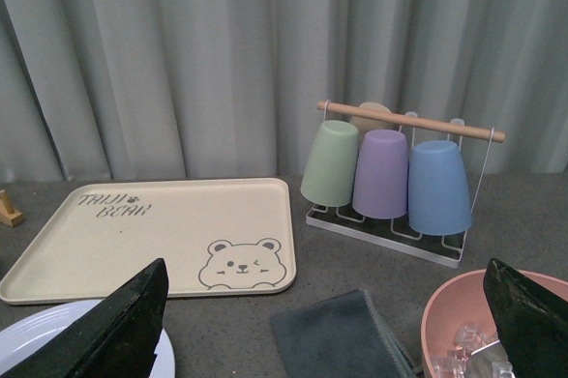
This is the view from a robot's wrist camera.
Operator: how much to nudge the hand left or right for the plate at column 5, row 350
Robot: left 30.0 cm
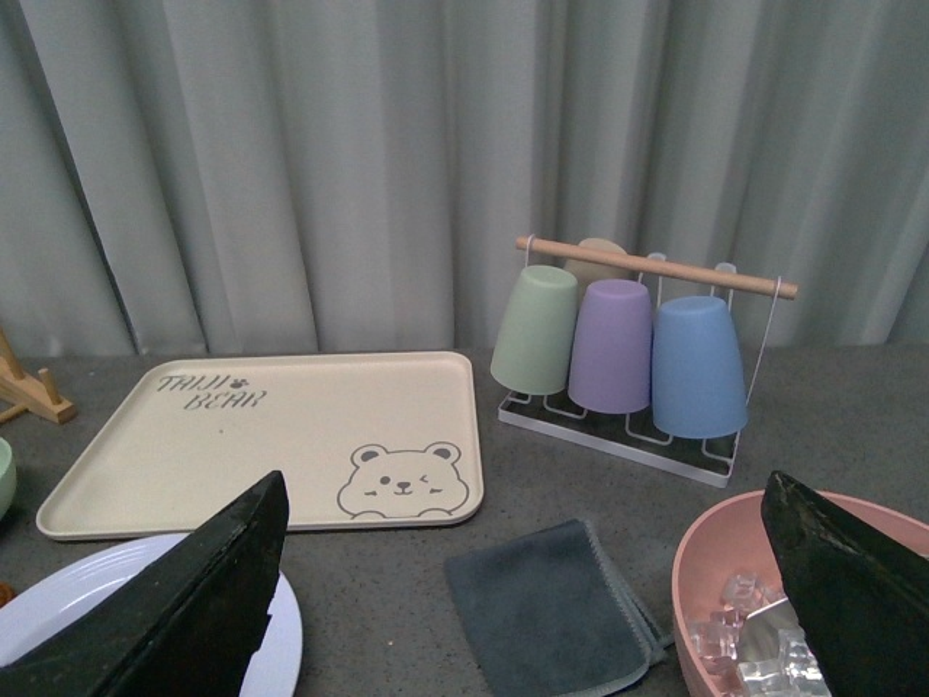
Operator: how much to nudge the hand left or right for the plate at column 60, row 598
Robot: left 29.3 cm
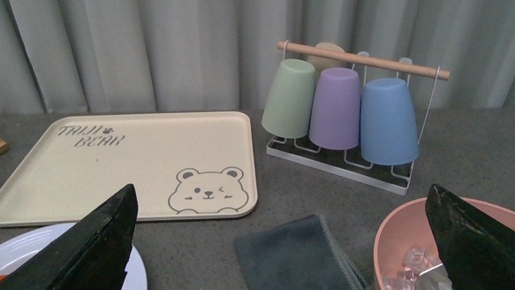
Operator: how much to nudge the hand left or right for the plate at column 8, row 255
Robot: left 28.5 cm
